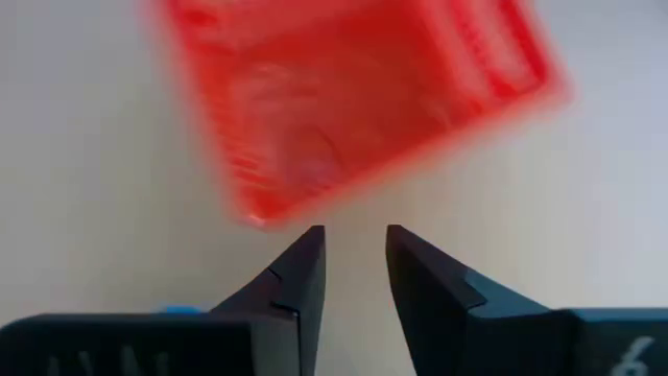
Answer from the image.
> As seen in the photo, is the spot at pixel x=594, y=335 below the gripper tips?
yes
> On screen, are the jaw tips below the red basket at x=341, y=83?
yes
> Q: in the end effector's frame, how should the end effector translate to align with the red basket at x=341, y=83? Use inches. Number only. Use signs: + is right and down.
(-0.2, -1.7)
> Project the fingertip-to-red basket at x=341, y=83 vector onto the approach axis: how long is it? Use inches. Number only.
4.5
